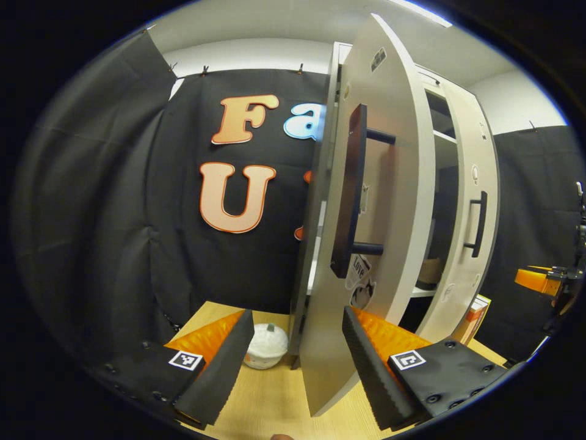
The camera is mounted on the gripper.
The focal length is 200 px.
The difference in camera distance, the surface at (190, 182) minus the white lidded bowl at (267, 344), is eleven inches.
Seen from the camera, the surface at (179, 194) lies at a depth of twenty-nine inches.
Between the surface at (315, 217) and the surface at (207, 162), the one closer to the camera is the surface at (315, 217).
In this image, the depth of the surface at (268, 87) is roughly twenty-eight inches.
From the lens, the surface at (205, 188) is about twenty-nine inches away.
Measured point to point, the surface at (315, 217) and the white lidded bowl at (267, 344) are eighteen inches apart.
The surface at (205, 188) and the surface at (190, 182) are four inches apart.
